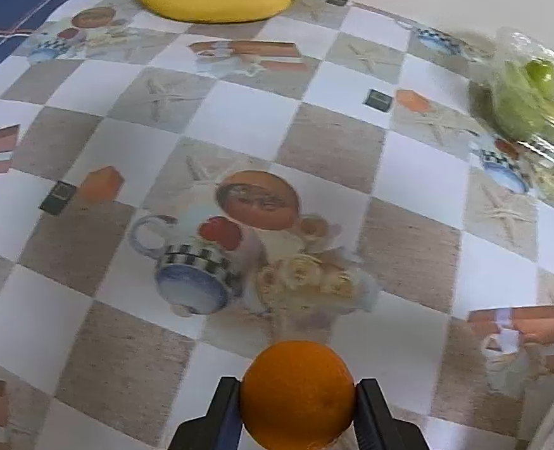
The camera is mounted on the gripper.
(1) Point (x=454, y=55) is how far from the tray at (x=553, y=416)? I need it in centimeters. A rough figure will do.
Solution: 35 cm.
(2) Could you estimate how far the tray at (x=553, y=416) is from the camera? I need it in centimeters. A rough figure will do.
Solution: 16 cm.
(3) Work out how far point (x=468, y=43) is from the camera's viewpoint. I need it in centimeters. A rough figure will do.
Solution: 37 cm.
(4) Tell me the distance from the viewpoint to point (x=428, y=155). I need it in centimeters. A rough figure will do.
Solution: 27 cm.
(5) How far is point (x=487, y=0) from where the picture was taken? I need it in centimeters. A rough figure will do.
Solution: 32 cm.
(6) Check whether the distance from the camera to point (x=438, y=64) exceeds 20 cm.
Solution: Yes.
